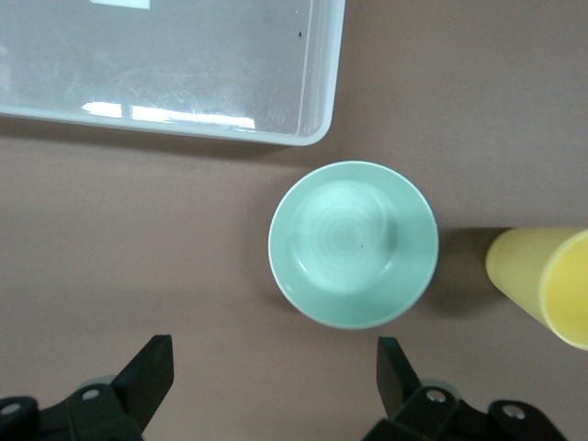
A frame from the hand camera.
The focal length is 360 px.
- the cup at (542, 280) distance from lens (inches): 8.7
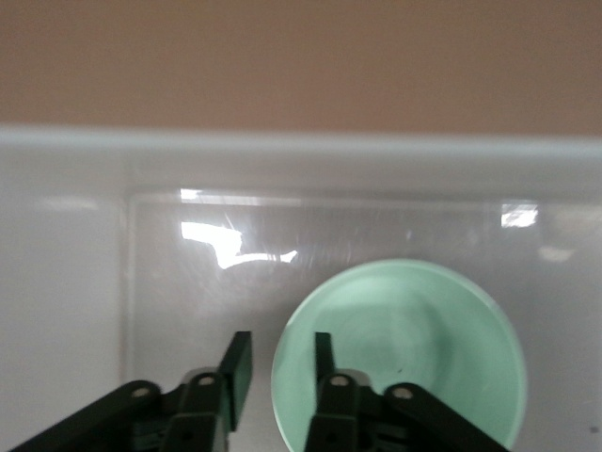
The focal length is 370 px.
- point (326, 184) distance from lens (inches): 8.7
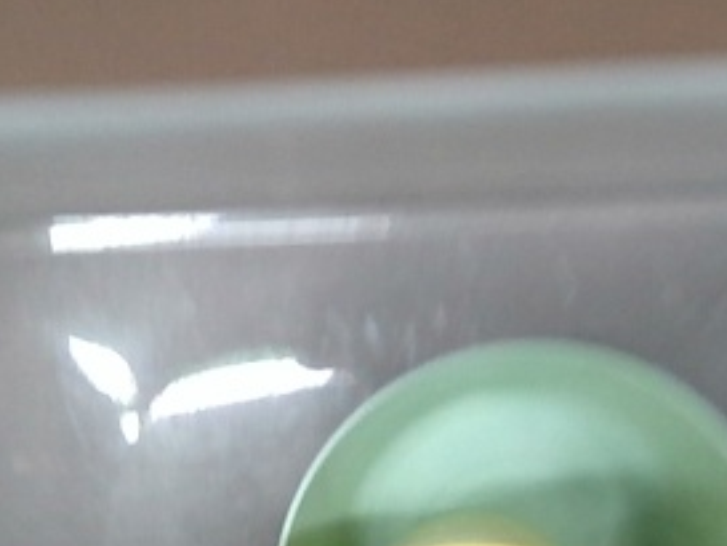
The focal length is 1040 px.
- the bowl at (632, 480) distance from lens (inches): 10.9
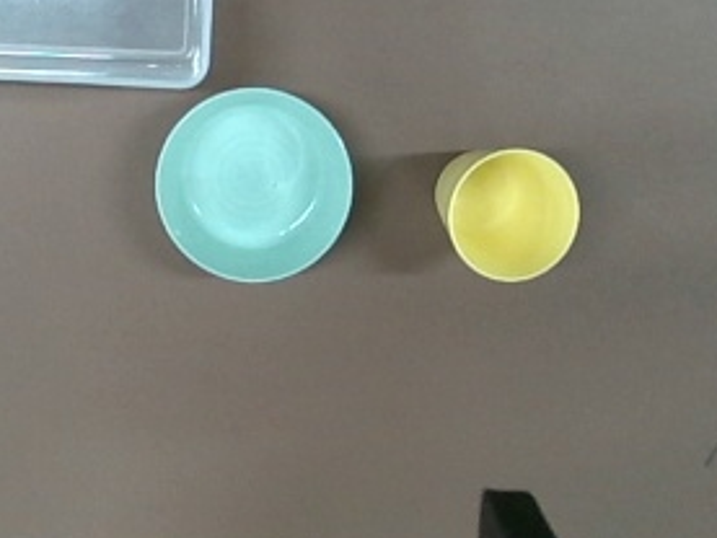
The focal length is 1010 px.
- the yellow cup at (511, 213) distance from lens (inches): 25.1
